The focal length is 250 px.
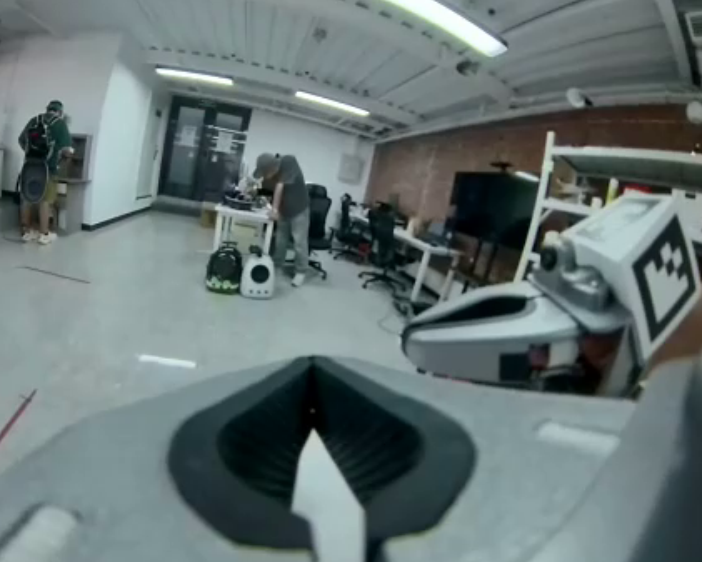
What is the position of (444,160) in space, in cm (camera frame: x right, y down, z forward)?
(158.1, -188.2, 378.5)

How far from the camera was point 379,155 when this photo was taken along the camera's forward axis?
17.678 feet

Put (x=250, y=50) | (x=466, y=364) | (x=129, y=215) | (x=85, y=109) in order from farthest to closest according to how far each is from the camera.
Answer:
(x=129, y=215)
(x=250, y=50)
(x=85, y=109)
(x=466, y=364)

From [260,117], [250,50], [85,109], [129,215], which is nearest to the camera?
[85,109]

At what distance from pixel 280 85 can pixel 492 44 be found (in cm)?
327.4

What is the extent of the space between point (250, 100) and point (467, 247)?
186.54 inches

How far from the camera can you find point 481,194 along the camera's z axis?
273.5cm

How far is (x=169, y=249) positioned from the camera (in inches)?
100.92

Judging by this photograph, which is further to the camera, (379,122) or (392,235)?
(379,122)

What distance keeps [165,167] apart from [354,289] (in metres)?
4.66

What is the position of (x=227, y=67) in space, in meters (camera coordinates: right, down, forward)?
(-1.806, -3.299, 2.716)

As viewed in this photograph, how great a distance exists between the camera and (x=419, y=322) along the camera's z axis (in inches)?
6.17

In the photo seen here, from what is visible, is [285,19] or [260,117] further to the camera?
[260,117]

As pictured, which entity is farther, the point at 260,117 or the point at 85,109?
the point at 260,117

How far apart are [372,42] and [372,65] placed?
0.57 m

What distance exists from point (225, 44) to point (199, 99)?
222.3cm

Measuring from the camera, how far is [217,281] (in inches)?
80.42

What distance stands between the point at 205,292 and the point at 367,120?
4648 mm

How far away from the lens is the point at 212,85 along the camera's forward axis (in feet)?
11.06

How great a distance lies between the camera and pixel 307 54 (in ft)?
8.38

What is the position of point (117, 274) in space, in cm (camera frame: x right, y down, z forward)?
(-207.3, 2.6, 168.8)

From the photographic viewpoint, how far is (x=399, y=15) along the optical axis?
166.2 cm

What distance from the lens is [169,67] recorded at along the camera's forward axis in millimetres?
2192
